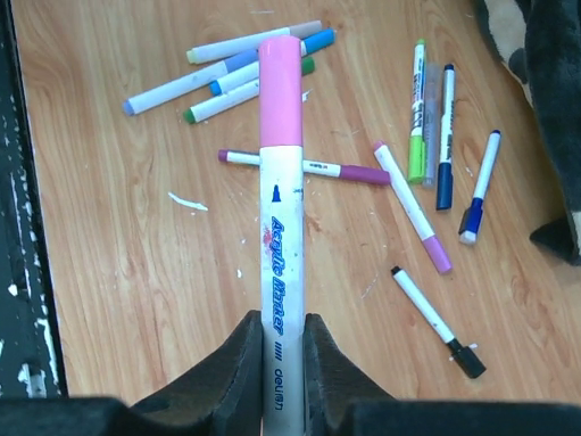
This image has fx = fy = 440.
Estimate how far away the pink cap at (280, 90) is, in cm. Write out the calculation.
Physical size: about 3.0 cm
Edges: (279, 35), (281, 145)
Apparent size = sqrt((281 - 279)^2 + (145 - 35)^2) = 110 px
Distance from the camera = focal length * physical size / apparent size = 440 * 3.0 / 110 = 12.0 cm
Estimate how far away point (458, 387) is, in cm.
34.3
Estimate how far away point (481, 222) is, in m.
0.377
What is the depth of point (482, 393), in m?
0.344
